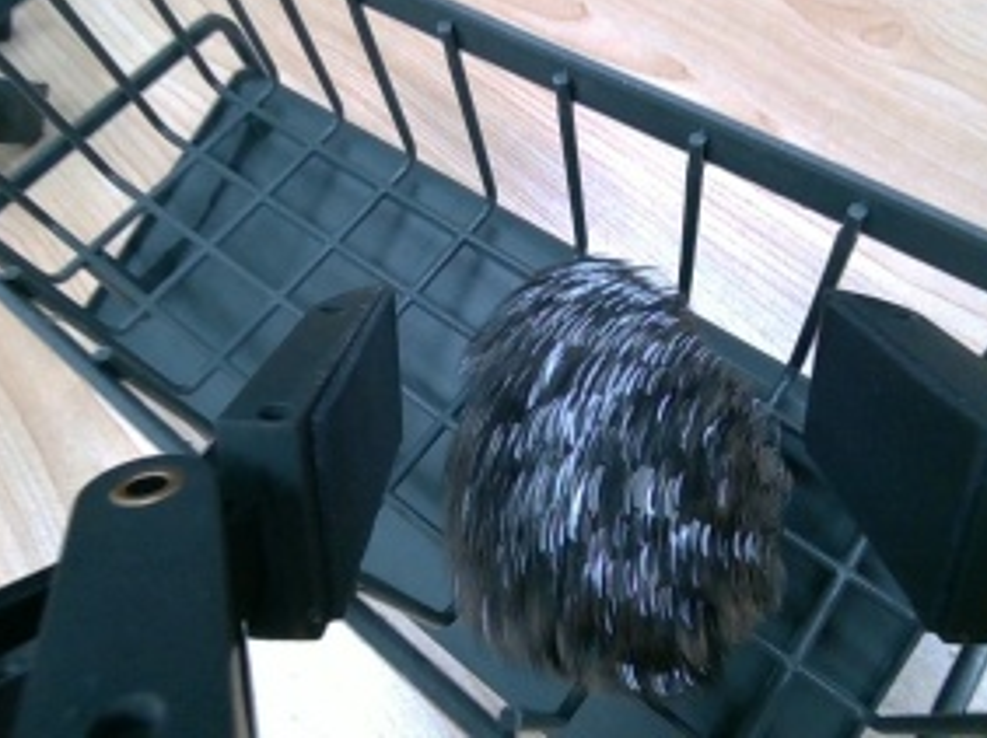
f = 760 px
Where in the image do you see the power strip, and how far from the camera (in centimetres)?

I can't tell, because I don't see any power strip.

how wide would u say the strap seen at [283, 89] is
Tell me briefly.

I can't tell, because I don't see any strap.

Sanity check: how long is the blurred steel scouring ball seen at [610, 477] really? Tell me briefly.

Maybe 6.4 cm.

